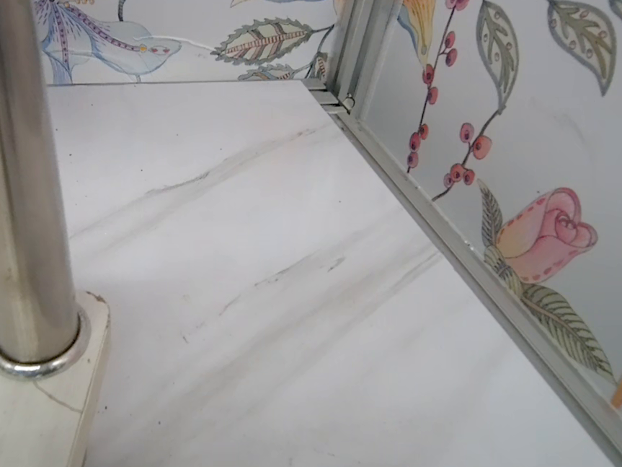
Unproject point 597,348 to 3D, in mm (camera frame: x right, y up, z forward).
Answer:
(164, -65, 342)

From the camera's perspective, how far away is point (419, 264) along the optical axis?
31.2 cm

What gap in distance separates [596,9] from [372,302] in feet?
0.67

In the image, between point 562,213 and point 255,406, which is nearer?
point 255,406

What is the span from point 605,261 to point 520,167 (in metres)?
0.08

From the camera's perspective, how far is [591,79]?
0.33 metres

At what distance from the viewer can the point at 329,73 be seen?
529 millimetres

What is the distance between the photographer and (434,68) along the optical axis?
0.44 metres

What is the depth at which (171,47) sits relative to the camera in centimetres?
45.7

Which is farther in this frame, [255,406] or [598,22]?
[598,22]

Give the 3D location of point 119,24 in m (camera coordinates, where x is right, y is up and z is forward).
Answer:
(-0.181, 0.185, 0.426)

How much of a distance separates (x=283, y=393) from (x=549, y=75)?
0.856 feet

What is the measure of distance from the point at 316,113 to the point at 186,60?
0.15m

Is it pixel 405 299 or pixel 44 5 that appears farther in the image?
pixel 44 5

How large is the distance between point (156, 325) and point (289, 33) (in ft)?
1.18

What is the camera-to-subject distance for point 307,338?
0.25 metres

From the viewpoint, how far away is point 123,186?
0.984 ft

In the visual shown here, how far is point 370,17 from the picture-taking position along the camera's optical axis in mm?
480

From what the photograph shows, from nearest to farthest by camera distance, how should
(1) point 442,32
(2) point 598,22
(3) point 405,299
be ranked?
(3) point 405,299, (2) point 598,22, (1) point 442,32

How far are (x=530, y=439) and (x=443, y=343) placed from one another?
0.168ft

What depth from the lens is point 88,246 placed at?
0.26m

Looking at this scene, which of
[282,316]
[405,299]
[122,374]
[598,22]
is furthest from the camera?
[598,22]

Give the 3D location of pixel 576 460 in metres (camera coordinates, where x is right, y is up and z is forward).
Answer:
(0.108, -0.090, 0.240)
